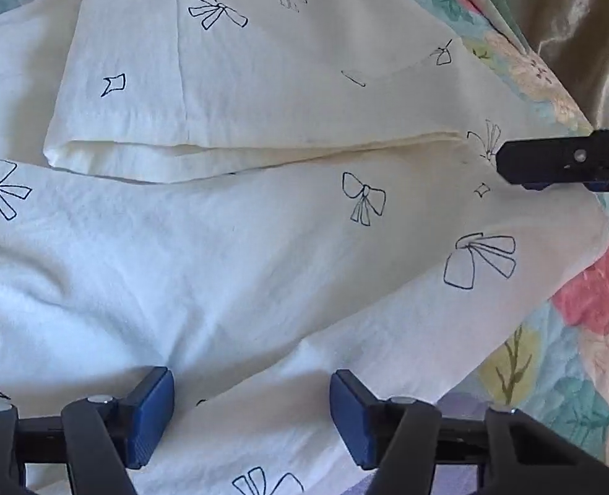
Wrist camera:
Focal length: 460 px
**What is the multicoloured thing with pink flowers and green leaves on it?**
It is a floral cloth, which looks like a quilt or bedspread.

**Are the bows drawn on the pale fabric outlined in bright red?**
No, the bows on the pale fabric are outlined in a dark, blackish colour.

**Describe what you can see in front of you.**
A pale piece of fabric printed with line-drawn bows lies partly folded over a colourful floral cloth. My dark gripper fingers with blue tips reach in from the bottom, and another black gripper-like part comes in from the right. A shiny brownish surface shows in the top right corner.

**Tell me the distance from the viewpoint to the cream garment located at column 218, row 236. [cm]**
16.4

